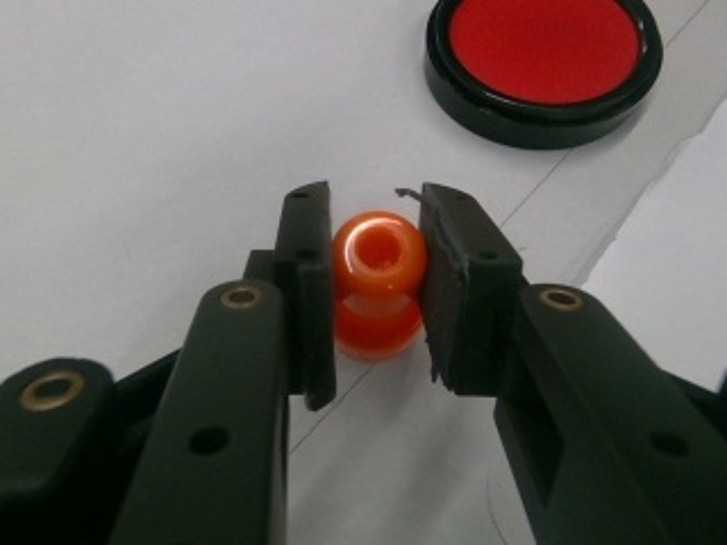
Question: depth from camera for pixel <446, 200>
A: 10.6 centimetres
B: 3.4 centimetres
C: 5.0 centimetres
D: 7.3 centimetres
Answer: A

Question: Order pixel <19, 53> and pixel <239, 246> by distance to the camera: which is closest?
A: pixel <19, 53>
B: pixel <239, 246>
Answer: B

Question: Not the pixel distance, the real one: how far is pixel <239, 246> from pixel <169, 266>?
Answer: 2.0 centimetres.

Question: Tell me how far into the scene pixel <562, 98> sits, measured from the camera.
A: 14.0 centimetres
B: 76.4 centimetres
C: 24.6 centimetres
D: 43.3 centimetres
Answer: A

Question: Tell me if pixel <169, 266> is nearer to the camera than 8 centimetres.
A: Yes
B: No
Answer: B

